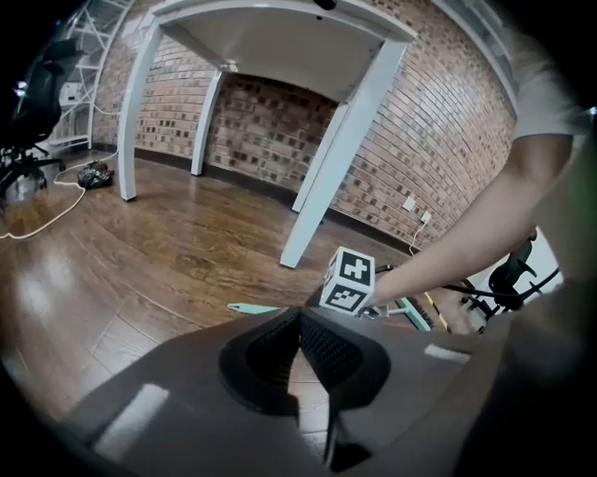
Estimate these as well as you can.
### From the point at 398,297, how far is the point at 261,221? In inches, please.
About 22 in apart.

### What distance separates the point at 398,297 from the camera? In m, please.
It's 0.18 m away.

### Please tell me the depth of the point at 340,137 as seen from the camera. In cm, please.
26 cm or so.

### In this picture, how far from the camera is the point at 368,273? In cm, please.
Maybe 20 cm.

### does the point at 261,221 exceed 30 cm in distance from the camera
Yes

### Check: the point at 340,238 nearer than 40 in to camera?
Yes

